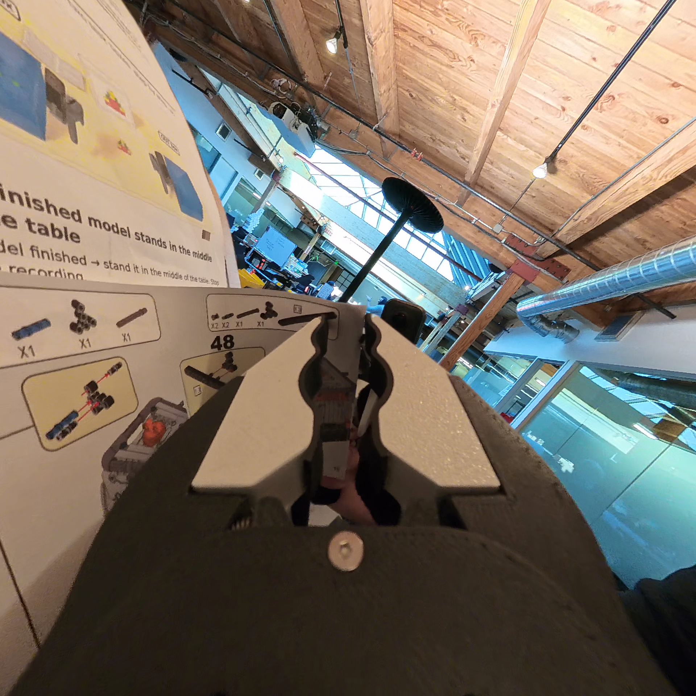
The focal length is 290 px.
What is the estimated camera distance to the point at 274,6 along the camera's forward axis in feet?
9.714

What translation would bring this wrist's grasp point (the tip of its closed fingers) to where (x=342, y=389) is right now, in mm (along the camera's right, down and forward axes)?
(-3, 39, 9)

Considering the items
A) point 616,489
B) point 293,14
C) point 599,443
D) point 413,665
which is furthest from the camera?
point 293,14

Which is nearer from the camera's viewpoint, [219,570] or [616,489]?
[219,570]

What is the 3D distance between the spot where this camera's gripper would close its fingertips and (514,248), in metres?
4.498

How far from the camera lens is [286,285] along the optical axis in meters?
3.323

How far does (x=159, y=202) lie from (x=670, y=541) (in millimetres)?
2926

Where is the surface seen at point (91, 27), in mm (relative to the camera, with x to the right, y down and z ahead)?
(-102, -127, 116)

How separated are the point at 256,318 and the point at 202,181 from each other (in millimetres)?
104

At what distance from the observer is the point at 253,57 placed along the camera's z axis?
4.357m

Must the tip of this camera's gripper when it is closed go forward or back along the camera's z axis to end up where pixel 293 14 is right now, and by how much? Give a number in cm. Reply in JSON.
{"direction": "forward", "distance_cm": 297.8}

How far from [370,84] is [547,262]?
122.74 inches

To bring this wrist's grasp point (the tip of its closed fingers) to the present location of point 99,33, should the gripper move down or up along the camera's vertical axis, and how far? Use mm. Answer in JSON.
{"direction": "up", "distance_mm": 113}

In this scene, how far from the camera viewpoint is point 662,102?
1.844 meters

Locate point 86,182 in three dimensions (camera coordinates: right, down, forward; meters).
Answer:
(-0.087, -0.055, 0.098)

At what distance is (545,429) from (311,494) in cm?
424.7

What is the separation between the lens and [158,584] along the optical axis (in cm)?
4.5

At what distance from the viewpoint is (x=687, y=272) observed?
169.3cm

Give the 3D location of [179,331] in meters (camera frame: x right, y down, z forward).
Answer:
(-0.073, -0.007, 0.127)

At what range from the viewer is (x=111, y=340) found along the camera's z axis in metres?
0.095

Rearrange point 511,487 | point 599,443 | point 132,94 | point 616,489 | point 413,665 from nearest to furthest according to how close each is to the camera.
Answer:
point 413,665 → point 511,487 → point 132,94 → point 616,489 → point 599,443

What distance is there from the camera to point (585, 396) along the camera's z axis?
11.126ft

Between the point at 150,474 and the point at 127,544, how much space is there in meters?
0.015

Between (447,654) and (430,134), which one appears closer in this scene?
(447,654)

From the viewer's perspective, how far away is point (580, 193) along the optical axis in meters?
2.863

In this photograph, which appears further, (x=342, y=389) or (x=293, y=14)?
(x=293, y=14)

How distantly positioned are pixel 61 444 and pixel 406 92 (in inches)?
169.46
